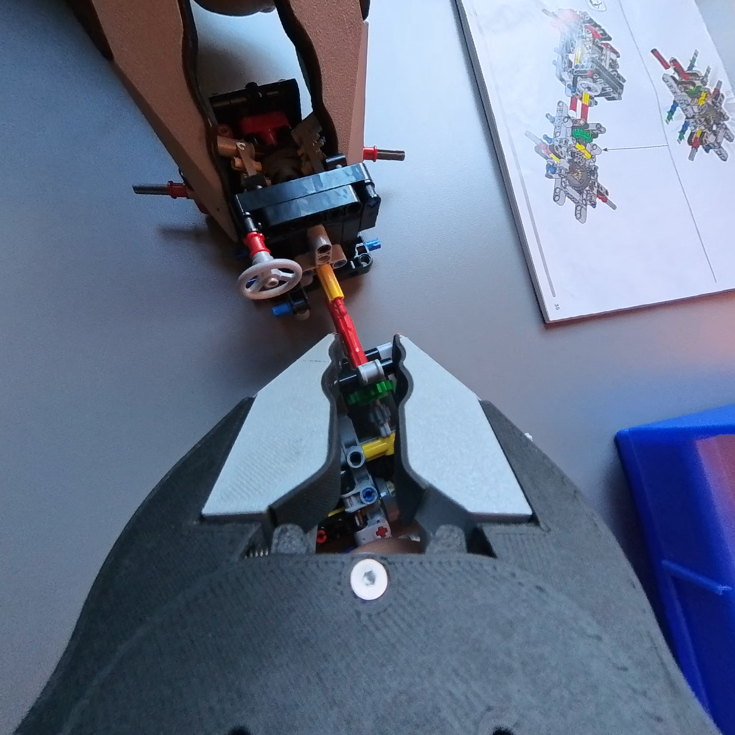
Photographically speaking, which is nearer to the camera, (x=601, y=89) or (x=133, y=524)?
(x=133, y=524)

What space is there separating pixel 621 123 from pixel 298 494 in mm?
302

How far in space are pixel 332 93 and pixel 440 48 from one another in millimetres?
145

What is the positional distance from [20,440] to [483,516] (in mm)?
191

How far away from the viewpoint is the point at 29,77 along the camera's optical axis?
0.520ft

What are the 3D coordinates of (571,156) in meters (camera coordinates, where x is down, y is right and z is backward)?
(-0.135, 0.131, -0.198)

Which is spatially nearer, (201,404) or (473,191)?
(201,404)

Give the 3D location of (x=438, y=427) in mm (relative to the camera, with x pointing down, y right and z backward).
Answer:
(16, 19, -85)

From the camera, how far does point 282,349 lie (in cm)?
15.8

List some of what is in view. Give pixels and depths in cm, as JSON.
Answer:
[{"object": "yellow connector", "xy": [377, 447], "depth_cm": 13.2}, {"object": "red axle", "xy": [346, 330], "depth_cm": 13.6}, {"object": "yellow sleeve", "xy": [330, 284], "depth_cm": 13.4}, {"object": "green gear", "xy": [368, 392], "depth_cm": 12.9}]

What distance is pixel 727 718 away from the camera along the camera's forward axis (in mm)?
128

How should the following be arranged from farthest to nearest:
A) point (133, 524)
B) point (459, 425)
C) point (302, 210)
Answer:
point (302, 210) → point (459, 425) → point (133, 524)

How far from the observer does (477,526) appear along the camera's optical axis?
0.204 feet

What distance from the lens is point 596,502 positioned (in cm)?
17.0

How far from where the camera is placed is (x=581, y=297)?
0.184 meters

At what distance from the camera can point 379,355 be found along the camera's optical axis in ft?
0.482

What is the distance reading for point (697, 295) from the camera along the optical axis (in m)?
0.197

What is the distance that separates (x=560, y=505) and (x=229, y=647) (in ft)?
0.213
